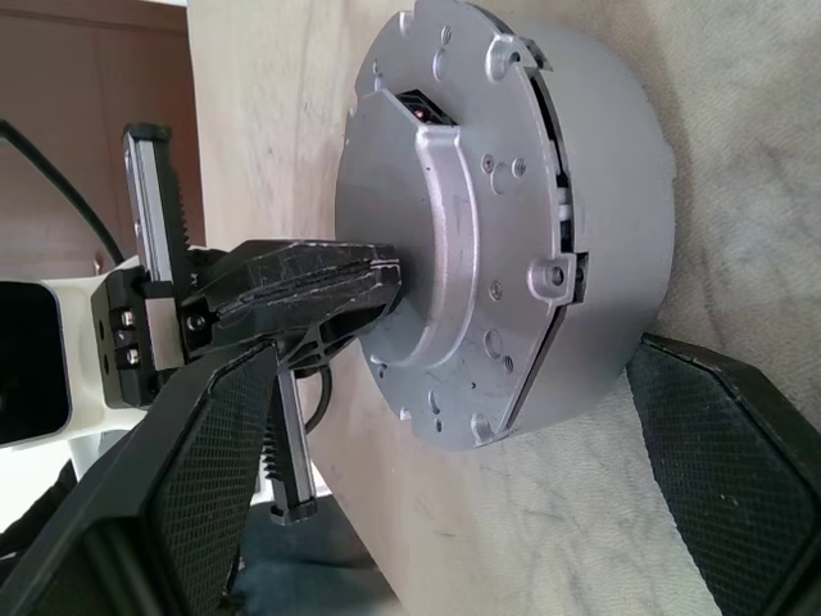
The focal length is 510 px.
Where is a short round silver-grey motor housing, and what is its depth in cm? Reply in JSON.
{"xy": [508, 157], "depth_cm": 8.6}
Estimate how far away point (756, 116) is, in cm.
8.3
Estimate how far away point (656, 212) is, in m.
0.086
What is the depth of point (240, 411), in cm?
7.9
